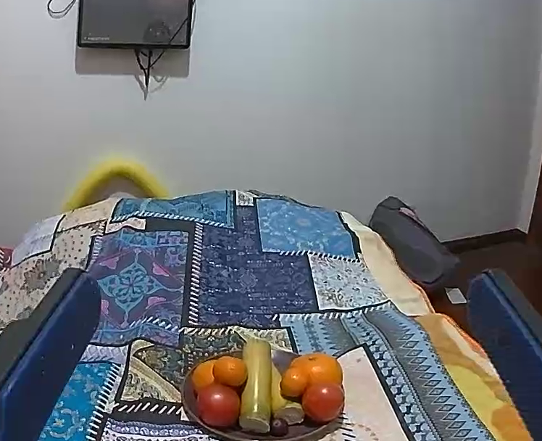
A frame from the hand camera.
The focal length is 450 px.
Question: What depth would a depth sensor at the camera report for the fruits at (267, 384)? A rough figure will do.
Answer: 0.5 m

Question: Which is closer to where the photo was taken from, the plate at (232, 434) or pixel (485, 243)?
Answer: The plate at (232, 434)

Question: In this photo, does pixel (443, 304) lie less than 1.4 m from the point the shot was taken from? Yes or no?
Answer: No

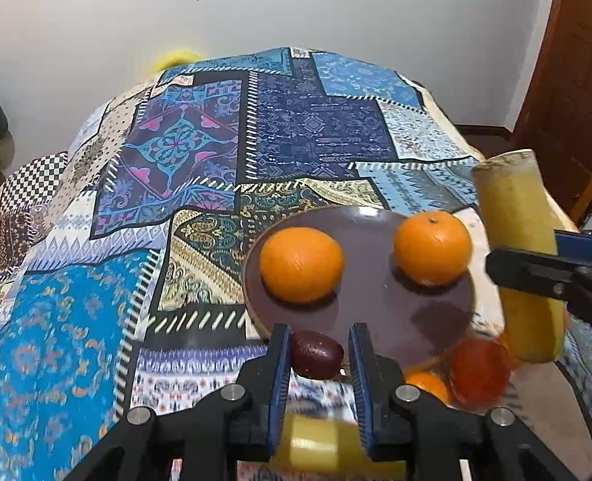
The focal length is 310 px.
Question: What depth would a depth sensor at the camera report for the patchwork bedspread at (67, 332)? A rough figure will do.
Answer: 0.2 m

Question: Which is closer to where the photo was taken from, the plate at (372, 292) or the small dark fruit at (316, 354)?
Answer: The small dark fruit

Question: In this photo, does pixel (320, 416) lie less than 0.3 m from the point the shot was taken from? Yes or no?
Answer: Yes

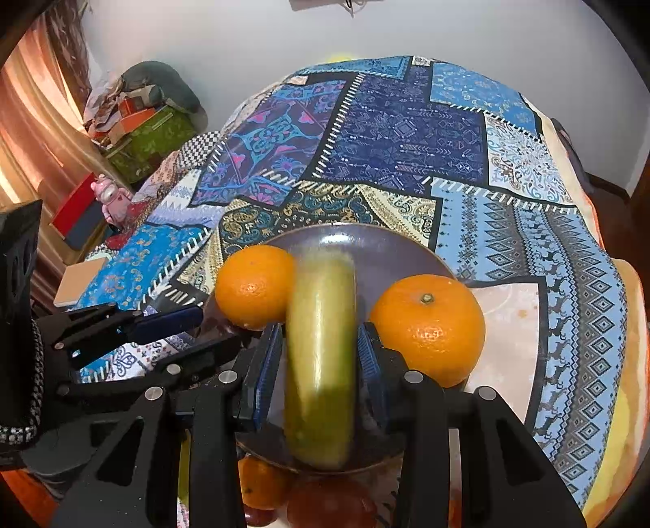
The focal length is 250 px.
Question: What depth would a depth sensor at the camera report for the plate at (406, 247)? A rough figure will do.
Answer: 0.2 m

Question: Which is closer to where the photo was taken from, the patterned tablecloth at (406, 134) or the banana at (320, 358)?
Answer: The banana

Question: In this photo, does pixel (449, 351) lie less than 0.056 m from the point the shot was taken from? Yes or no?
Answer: No

